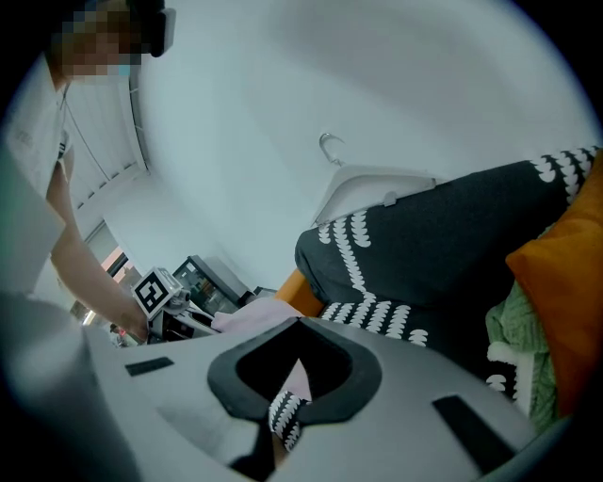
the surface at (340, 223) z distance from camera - 429 mm.
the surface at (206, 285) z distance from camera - 1356 mm.
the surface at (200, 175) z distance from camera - 811 mm.
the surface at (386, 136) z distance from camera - 238 mm.
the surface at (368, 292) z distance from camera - 439 mm.
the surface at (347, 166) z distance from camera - 330 mm.
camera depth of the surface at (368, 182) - 329 mm.
